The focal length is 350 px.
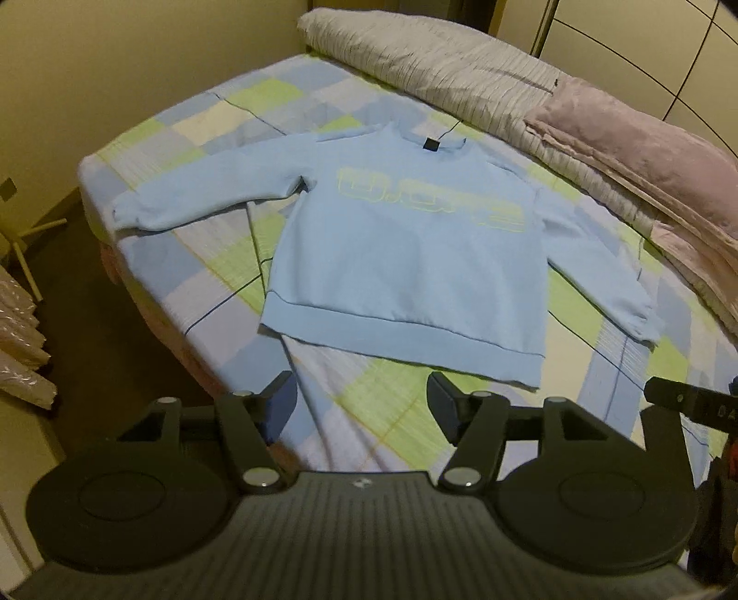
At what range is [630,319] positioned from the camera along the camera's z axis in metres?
0.54

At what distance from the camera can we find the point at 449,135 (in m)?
0.77

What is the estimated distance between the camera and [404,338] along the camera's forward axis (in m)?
0.47

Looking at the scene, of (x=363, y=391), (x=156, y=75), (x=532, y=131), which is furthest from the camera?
(x=156, y=75)

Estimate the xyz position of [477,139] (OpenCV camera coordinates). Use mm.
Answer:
(294, -379, 770)

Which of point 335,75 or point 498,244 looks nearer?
point 498,244

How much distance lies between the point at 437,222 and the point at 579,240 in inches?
13.41

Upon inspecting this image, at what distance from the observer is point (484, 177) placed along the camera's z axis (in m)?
0.69

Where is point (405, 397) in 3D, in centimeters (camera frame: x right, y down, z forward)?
(5.7, 14.0, 42.7)

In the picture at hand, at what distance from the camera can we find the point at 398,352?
455 mm

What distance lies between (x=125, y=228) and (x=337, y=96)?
62.8cm

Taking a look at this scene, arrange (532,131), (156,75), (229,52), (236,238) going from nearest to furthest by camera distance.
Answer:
1. (236,238)
2. (532,131)
3. (156,75)
4. (229,52)

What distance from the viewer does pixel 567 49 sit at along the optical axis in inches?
56.59

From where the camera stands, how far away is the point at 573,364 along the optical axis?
478 millimetres

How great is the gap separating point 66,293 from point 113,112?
2.919 feet

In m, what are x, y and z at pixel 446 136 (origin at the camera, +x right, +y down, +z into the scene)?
(0.209, -0.375, 0.763)

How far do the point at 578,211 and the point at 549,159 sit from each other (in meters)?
0.16

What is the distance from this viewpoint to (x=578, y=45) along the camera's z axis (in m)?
1.37

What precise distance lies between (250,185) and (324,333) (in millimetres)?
317

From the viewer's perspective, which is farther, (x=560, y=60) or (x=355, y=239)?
(x=560, y=60)

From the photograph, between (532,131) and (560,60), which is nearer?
(532,131)

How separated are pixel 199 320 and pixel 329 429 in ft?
0.78

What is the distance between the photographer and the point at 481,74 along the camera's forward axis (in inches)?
32.49
